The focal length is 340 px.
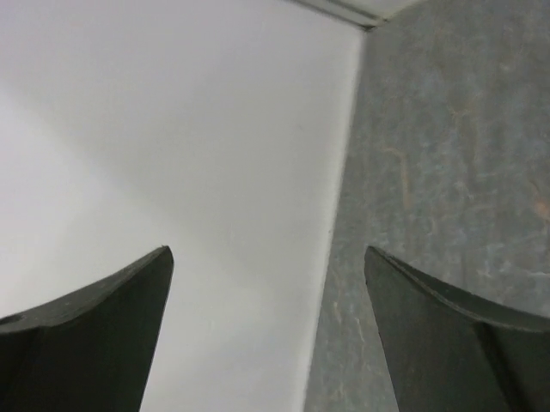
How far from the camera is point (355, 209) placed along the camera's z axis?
0.583 m

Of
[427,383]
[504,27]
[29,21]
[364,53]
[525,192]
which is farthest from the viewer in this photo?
[364,53]

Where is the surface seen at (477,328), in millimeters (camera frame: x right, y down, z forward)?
(42, 25, 68)

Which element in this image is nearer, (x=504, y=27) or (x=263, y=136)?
(x=504, y=27)

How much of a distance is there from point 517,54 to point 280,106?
34.3 cm

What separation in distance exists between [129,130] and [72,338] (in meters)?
0.493

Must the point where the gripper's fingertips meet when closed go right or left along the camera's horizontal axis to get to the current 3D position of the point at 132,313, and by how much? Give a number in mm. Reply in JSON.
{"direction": "left", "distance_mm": 42}

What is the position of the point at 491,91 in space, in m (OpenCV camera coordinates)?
(0.254, -0.135, 0.389)

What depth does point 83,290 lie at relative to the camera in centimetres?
9.4

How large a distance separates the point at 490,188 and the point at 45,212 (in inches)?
23.11

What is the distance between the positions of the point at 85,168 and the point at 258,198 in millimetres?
279

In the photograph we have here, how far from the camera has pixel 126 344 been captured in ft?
0.330

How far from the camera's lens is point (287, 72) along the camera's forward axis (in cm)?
58.9

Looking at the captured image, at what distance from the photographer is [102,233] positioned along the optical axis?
1.708 ft

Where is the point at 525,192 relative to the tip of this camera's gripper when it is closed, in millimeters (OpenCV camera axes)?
(259, -35, 190)

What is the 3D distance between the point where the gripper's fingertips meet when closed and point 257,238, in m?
0.473

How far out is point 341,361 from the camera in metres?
0.554

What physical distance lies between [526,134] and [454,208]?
0.108 m

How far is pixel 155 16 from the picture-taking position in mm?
498

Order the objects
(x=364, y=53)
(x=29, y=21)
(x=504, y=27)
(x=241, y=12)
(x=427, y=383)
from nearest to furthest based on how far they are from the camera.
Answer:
1. (x=427, y=383)
2. (x=504, y=27)
3. (x=29, y=21)
4. (x=241, y=12)
5. (x=364, y=53)

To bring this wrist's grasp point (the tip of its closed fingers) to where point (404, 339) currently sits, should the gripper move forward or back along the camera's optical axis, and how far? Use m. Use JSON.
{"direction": "back", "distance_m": 0.043}

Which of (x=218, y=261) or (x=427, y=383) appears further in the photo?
(x=218, y=261)

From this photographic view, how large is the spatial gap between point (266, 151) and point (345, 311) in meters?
0.307

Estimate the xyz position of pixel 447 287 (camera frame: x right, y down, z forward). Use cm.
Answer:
(5.0, 2.3, 9.6)

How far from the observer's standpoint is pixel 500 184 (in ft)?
1.192

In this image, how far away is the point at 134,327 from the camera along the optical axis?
106 millimetres

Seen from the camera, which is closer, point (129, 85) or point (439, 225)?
point (439, 225)
